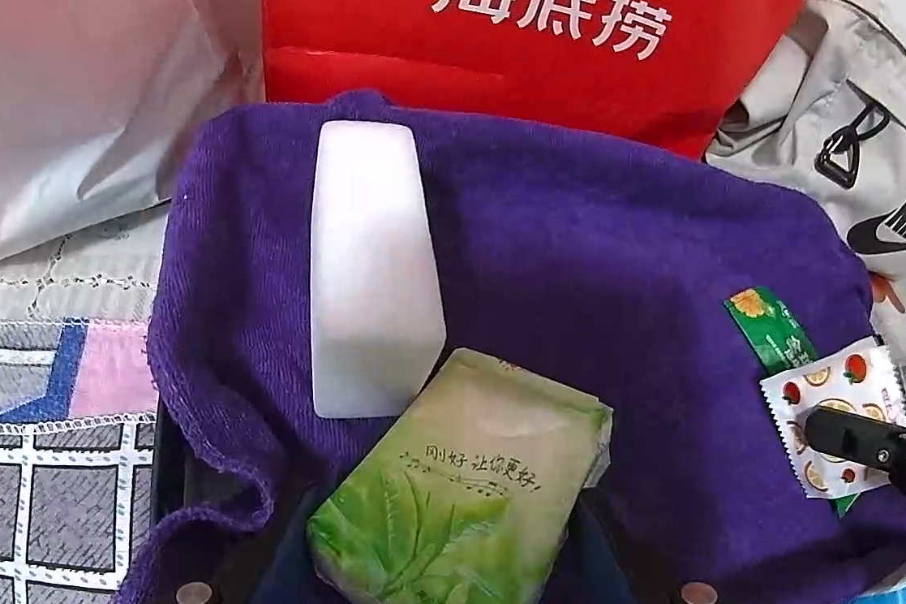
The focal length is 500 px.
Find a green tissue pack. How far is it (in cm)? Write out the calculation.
Pixel: (464, 504)
Edge pixels: (362, 461), (560, 549)
Size in the image = sqrt((560 - 362)**2 + (549 - 461)**2) = 217 px
Real size ~ 5.0 cm
Depth = focal length * real size / size in the image = 500 * 5.0 / 217 = 11.5 cm
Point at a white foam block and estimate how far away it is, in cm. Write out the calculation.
Pixel: (371, 267)
Edge pixels: (309, 271), (435, 266)
Size in the image = sqrt((435 - 309)**2 + (271 - 266)**2) = 126 px
Real size ~ 3.1 cm
Depth = focal length * real size / size in the image = 500 * 3.1 / 126 = 12.3 cm
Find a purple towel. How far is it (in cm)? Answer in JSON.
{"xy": [573, 259], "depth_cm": 20.7}
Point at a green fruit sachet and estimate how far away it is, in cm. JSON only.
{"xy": [768, 332], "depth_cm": 21.5}
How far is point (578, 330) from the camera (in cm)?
19.0
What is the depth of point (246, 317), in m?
0.150
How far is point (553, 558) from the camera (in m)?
0.103
